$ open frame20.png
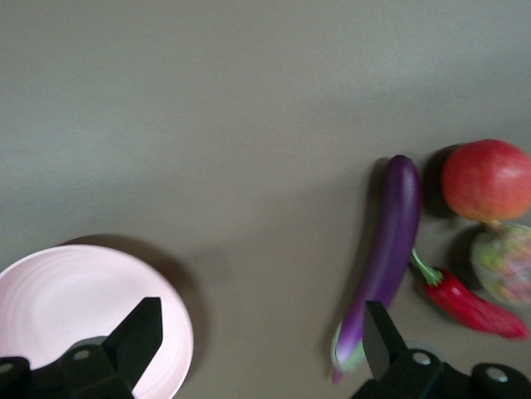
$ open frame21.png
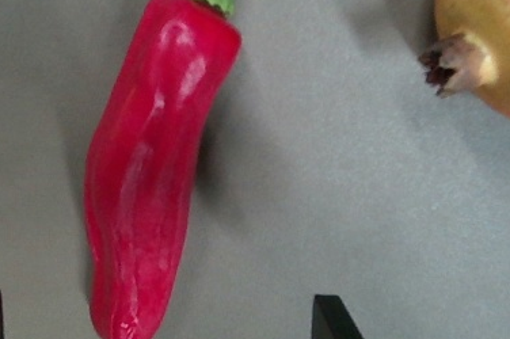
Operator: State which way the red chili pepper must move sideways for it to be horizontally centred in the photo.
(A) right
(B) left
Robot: (A) right
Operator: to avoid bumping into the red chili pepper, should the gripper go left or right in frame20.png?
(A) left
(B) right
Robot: (A) left
